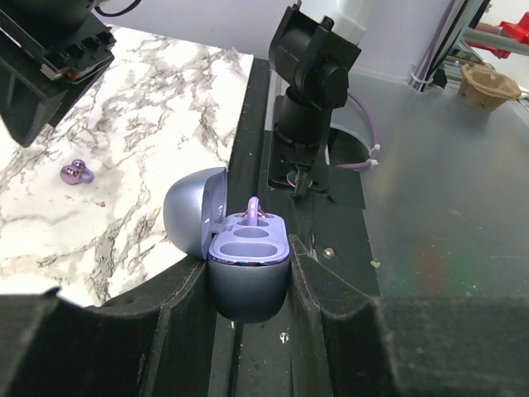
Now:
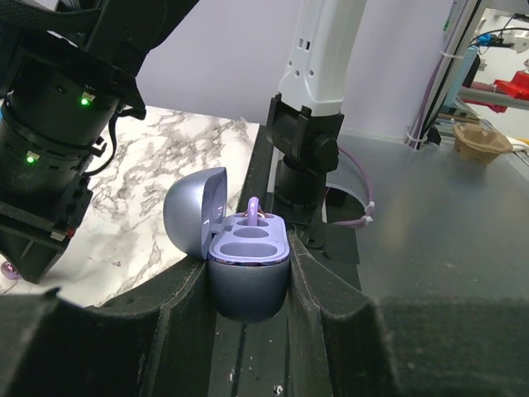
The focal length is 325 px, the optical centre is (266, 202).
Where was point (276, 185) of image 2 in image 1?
[275, 122]
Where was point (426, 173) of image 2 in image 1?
[430, 117]
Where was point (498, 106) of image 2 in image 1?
[501, 51]
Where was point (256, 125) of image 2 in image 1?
[250, 56]
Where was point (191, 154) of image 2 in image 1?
[178, 85]
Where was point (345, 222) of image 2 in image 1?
[350, 165]
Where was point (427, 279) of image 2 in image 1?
[433, 226]
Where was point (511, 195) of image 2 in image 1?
[514, 144]
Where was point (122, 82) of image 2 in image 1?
moved
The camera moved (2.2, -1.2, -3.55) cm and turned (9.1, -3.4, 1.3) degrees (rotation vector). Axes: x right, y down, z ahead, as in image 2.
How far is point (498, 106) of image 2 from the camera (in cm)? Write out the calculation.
Match in image 1: (501, 51)
Lens distortion: small
Corrected for the turn = (501, 51) rotated by (-9.1, 3.4, -1.3) degrees = (513, 100)
Parallax in x = 513 - 498 = 15 px
Pixels from centre = 513 - 266 = 247 px
Depth = (focal length × move right - pixels from centre × move ahead) / parallax = (325 × 2.2 - 247 × (-3.55)) / 15 = (715 - (-876.85)) / 15 = 1591.85 / 15 = 106.1 cm
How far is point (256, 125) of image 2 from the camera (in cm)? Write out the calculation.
Match in image 1: (250, 56)
Lens distortion: small
Corrected for the turn = (250, 56) rotated by (-9.1, 3.4, -1.3) degrees = (267, 115)
Parallax in x = 267 - 256 = 11 px
Pixels from centre = 267 - 266 = 1 px
Depth = (focal length × move right - pixels from centre × move ahead) / parallax = (325 × 2.2 - 1 × (-3.55)) / 11 = (715 - (-3.55)) / 11 = 718.55 / 11 = 65.3 cm
